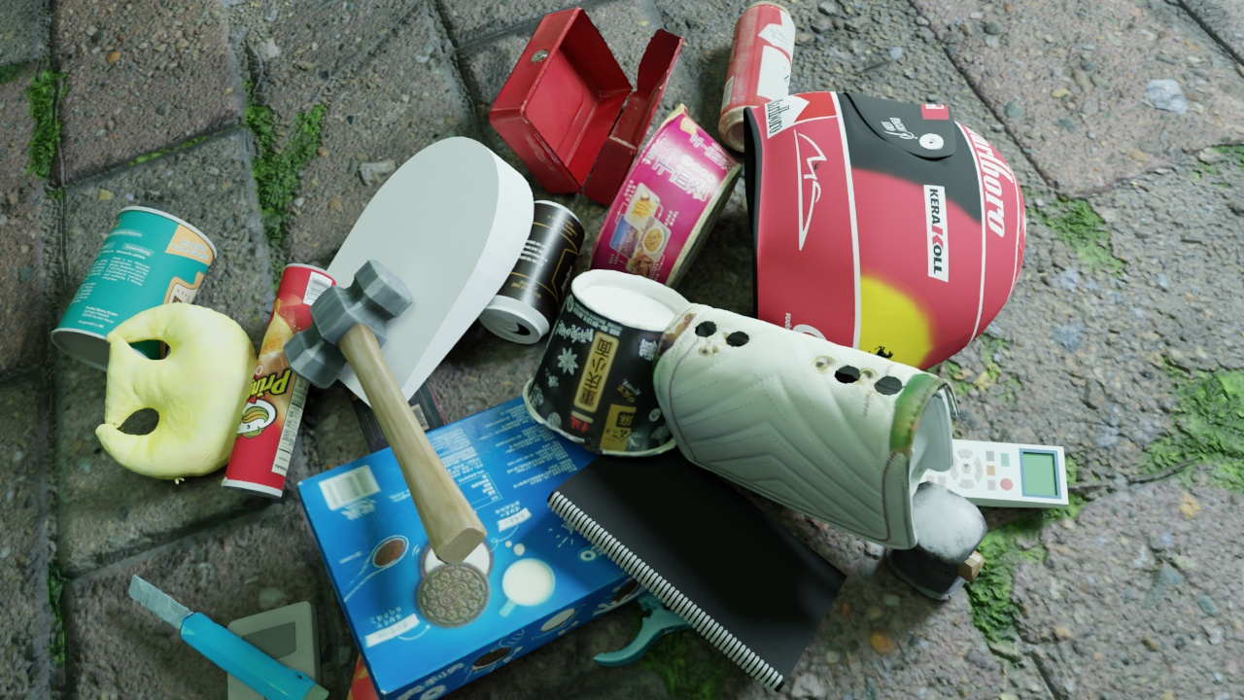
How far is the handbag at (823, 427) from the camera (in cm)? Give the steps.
Edge pixels: (658, 353), (953, 464)
Actual size across the line of sight ≈ 22.5 cm
Size in the image = √((953 − 658)² + (464 − 353)²) = 315 px
Focal length ≈ 890 px
Distance = focal length × actual size / size in the image = 890 × 22.5 / 315 = 63.6 cm
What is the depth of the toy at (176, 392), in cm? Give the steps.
Edge pixels: (175, 303), (176, 480)
Actual size across the line of sight ≈ 16.7 cm
Size in the image = √((176 − 175)² + (480 − 303)²) = 177 px
Distance = focal length × actual size / size in the image = 890 × 16.7 / 177 = 84.0 cm
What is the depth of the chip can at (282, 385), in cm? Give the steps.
Edge pixels: (313, 266), (248, 493)
Actual size across the line of sight ≈ 22.1 cm
Size in the image = √((313 − 248)² + (493 − 266)²) = 236 px
Distance = focal length × actual size / size in the image = 890 × 22.1 / 236 = 83.3 cm
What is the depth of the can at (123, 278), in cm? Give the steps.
Edge pixels: (177, 217), (94, 367)
Actual size across the line of sight ≈ 17.3 cm
Size in the image = √((177 − 94)² + (367 − 217)²) = 171 px
Distance = focal length × actual size / size in the image = 890 × 17.3 / 171 = 90.0 cm
